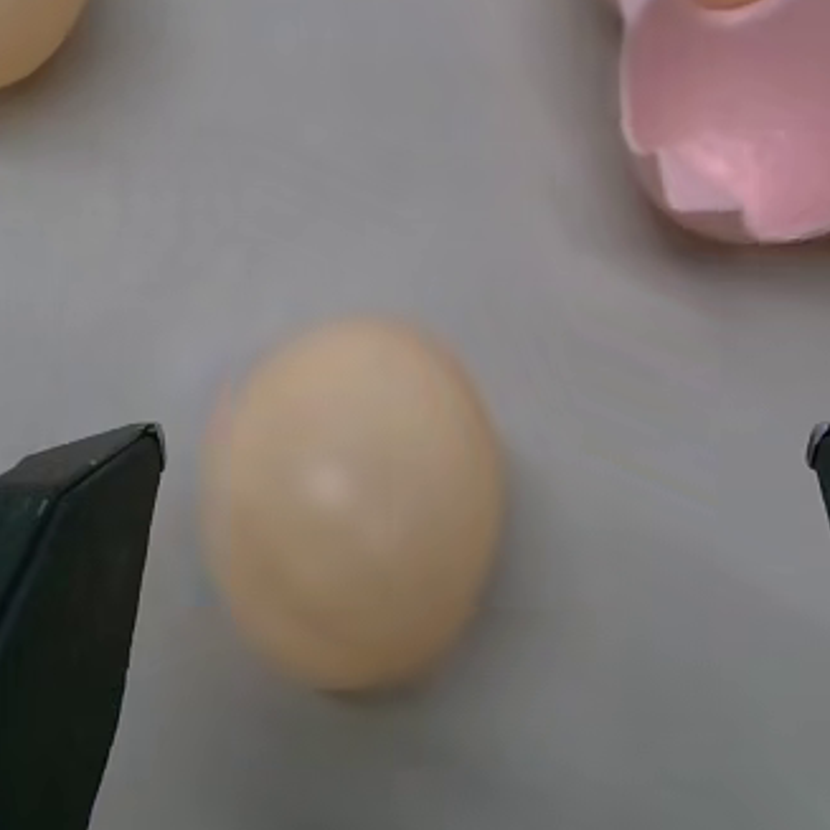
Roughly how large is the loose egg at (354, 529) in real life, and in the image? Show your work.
Real span ~ 4.7 cm
Edge pixels: (340, 322), (365, 692)
Apparent span = sqrt((365 - 340)**2 + (692 - 322)**2) = 371 px
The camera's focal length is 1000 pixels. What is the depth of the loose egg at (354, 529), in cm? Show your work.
Depth = focal length * real span / apparent span = 1000 * 4.7 / 371 = 12.7 cm
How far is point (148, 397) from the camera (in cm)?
14.8
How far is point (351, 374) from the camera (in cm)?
12.4
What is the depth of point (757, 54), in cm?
17.9
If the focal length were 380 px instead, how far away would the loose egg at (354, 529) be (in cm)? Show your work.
Depth = focal length * real span / apparent span = 380 * 4.7 / 371 = 4.8 cm
